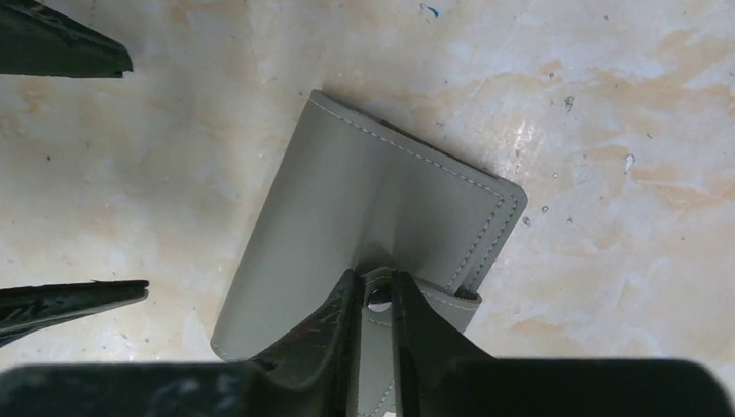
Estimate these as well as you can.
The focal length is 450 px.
point (415,82) depth: 14.7 cm.
point (159,207) depth estimate: 16.9 cm.
true distance point (77,131) to point (415,82): 12.1 cm.
